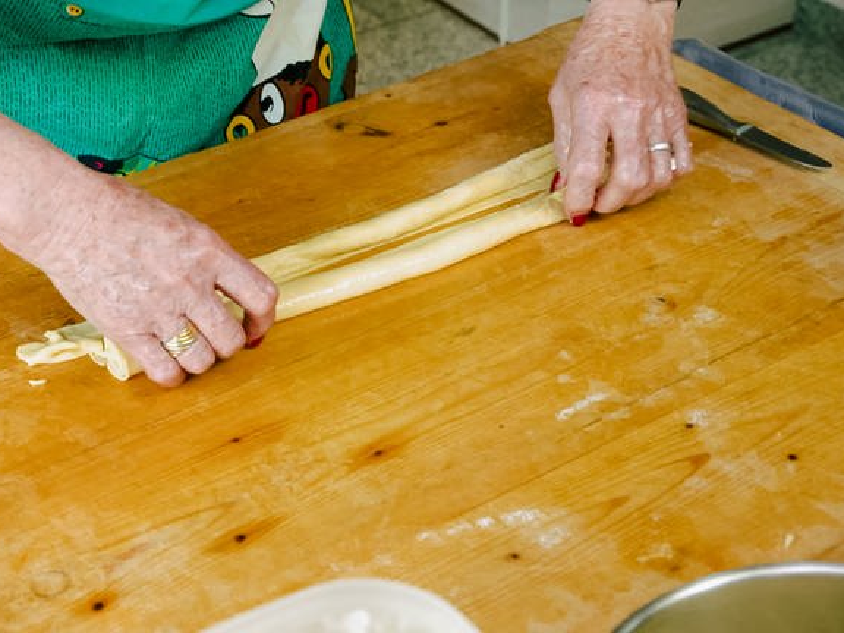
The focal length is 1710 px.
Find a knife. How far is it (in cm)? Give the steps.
Position in the image: (746, 132)
Endpoints: (680, 93), (831, 166)
Span in the image = √((831 − 680)² + (166 − 93)²) = 168 px
Physical span ≈ 13.4 cm
Depth = focal length × physical span / span in the image = 1710 × 13.4 / 168 = 136.4 cm
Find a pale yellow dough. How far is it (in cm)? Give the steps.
Position in the image: (364, 238)
Endpoints: (25, 361), (561, 194)
Span in the image = √((561 − 25)² + (361 − 194)²) = 561 px
Physical span ≈ 41.6 cm
Depth = focal length × physical span / span in the image = 1710 × 41.6 / 561 = 126.8 cm
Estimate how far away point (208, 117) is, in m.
1.42
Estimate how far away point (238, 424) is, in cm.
114.5
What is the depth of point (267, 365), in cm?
119.2
